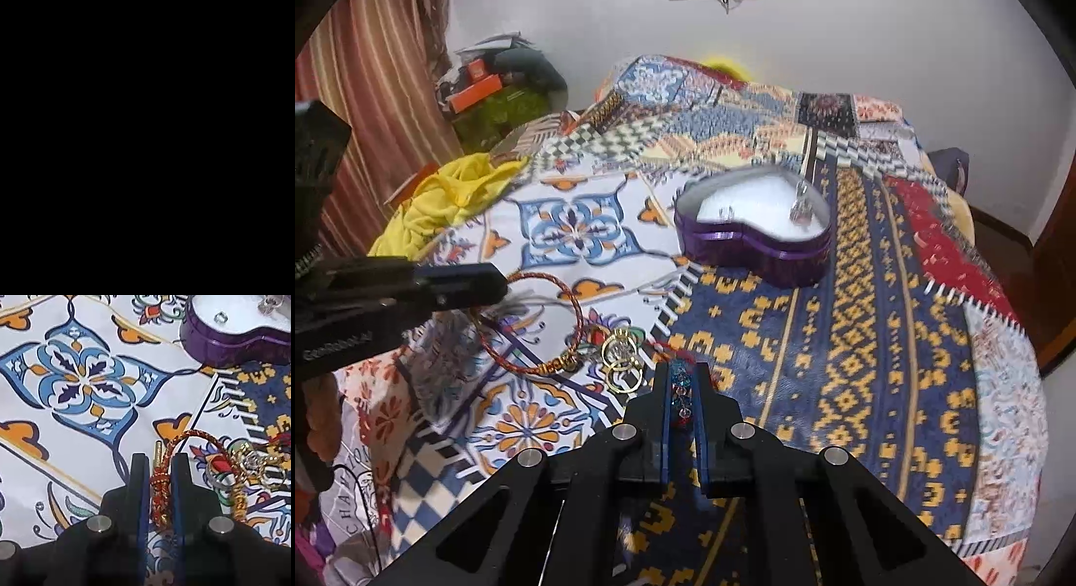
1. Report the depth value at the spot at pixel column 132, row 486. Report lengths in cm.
Somewhere near 10.3 centimetres.
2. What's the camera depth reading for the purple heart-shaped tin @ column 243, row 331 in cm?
19.7 centimetres from the camera.
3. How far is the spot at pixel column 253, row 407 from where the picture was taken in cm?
That's 20.6 centimetres.
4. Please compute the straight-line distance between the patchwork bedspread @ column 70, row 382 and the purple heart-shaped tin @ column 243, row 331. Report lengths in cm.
~12.0 centimetres
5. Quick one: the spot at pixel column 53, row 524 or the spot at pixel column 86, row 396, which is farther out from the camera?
The spot at pixel column 86, row 396 is further away.
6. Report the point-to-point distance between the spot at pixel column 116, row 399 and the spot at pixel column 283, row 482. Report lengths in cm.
Somewhere around 11.4 centimetres.
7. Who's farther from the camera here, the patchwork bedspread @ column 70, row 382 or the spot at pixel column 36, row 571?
That's the patchwork bedspread @ column 70, row 382.
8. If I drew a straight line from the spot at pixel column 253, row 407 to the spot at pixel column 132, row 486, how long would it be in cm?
It's about 13.5 centimetres.
